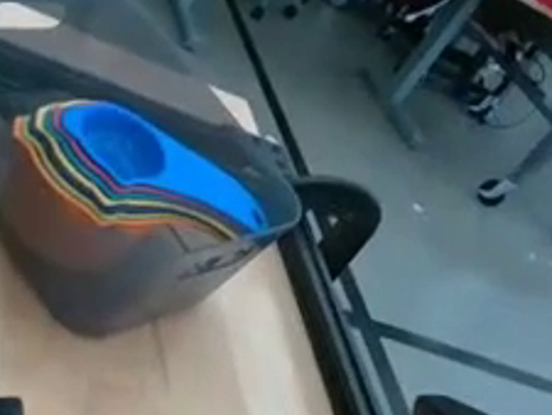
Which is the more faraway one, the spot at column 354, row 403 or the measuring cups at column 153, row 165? The spot at column 354, row 403.
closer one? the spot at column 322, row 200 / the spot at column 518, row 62 The spot at column 322, row 200.
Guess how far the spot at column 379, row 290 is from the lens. 2500 mm.
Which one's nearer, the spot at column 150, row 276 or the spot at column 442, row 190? The spot at column 150, row 276.
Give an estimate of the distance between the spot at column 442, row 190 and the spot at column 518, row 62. 879 mm.
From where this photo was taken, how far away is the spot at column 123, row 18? 492 mm.
